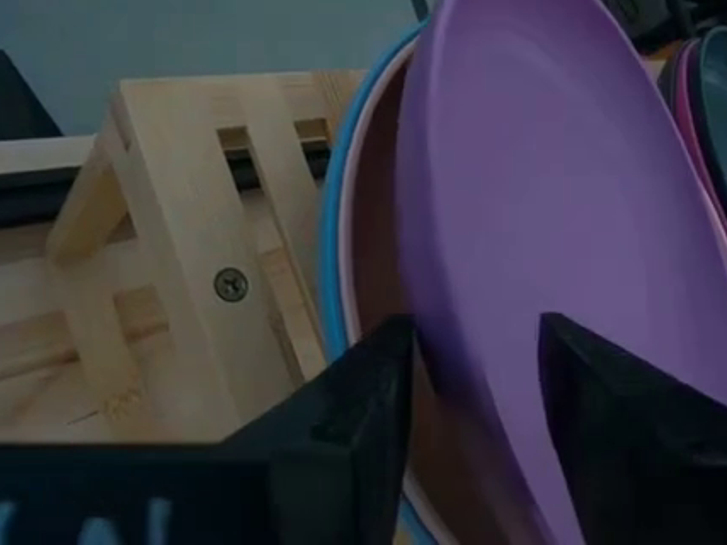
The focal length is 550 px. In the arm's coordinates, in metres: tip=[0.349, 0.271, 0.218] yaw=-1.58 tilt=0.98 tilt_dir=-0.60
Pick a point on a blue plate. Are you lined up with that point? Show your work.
Blue plate: at (329, 256)
Spot straight below the gripper: (162, 424)
Offset right in the image ≈ -0.026 m (measured in the arm's xy plane; from this camera angle, the point appears right of the landing spot)
Offset up in the image ≈ 0.017 m
Image right, in the arm's axes = (cos(yaw), sin(yaw)) = (cos(-1.58), sin(-1.58)) = (-0.009, -1.000)
Image up, in the arm's axes = (-sin(yaw), cos(yaw)) = (1.000, -0.009)
Move = offset right × image right + offset up × image up = -0.026 × (-0.009, -1.000) + 0.017 × (1.000, -0.009) = (0.017, 0.026) m
New position = tip + move = (0.349, 0.271) + (0.017, 0.026) = (0.366, 0.297) m
Distance to move = √(0.017² + 0.026²) = 0.031 m
Lined up (within 0.02 m)? 0.031 ≥ 0.02, so no
